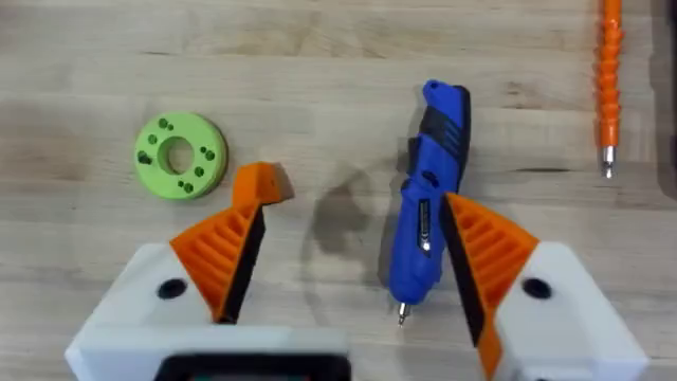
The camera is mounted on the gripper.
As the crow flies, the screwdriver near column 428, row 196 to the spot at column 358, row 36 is 17.5 cm.
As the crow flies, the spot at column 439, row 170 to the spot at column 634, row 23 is 23.8 cm.
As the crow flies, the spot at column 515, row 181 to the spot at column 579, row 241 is 8.2 cm.
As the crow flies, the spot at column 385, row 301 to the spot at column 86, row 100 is 37.4 cm.
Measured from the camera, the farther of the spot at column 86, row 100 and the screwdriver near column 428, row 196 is the spot at column 86, row 100.
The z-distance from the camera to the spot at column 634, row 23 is 36.6 cm.
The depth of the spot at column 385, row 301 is 38.3 cm.
